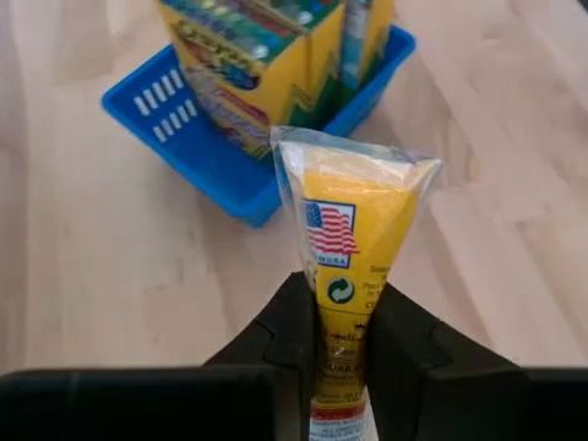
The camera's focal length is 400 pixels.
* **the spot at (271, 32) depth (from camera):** 7.1 inches.
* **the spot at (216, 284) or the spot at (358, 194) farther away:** The spot at (216, 284).
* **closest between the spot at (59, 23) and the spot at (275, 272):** The spot at (275, 272).
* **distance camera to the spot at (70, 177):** 10.7 inches.
